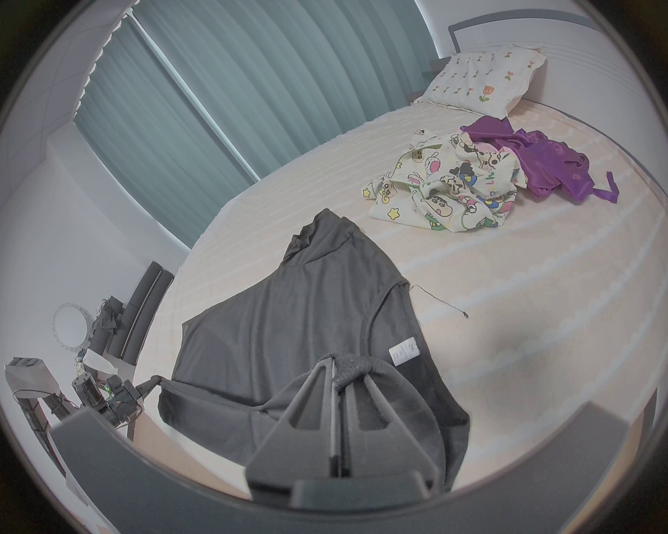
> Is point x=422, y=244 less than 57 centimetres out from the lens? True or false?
True.
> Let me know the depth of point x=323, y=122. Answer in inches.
45.8 inches.
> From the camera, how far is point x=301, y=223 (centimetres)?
46.4 centimetres.
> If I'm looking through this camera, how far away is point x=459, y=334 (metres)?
0.166 metres.
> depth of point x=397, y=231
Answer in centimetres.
29.3 centimetres.
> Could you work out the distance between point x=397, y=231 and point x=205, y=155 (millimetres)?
1865 millimetres.
